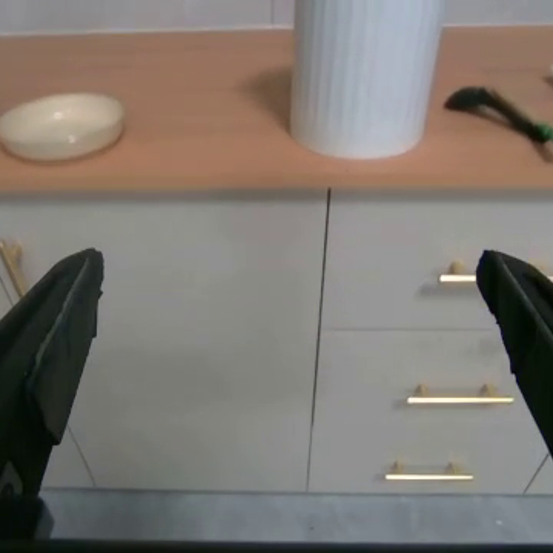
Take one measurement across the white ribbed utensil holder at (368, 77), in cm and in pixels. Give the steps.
True size ~ 12.8 cm
Edge pixels: (294, 74), (431, 80)
Size in pixels = sqrt((431 - 294)**2 + (80 - 74)**2) = 137 px
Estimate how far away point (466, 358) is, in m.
0.678
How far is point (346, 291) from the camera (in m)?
0.596
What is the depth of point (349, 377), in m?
0.707
